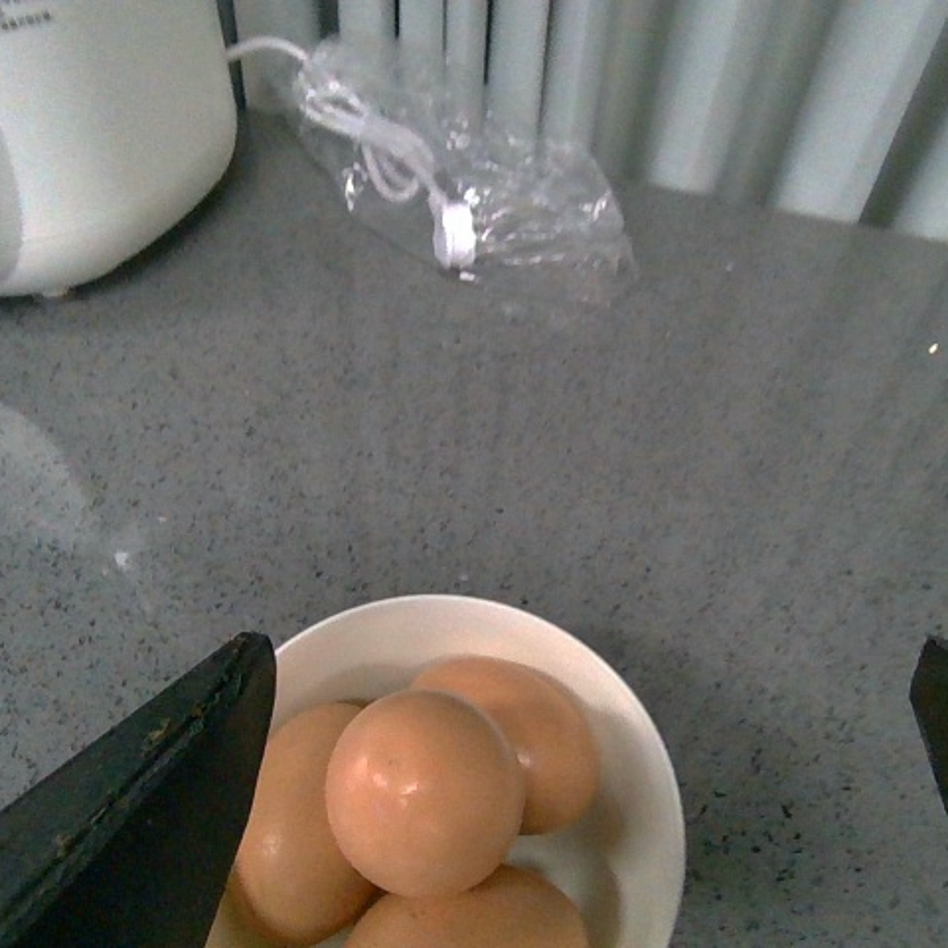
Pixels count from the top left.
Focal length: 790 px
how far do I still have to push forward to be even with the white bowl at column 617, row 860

about 5.1 cm

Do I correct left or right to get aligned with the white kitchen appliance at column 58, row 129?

left

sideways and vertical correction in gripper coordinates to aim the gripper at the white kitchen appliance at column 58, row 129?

left 19.1 cm, then up 3.7 cm

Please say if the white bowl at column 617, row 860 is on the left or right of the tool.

right

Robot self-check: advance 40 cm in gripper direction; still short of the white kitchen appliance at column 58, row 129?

no

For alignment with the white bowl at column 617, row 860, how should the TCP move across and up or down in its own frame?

right 1.7 cm, then down 11.7 cm

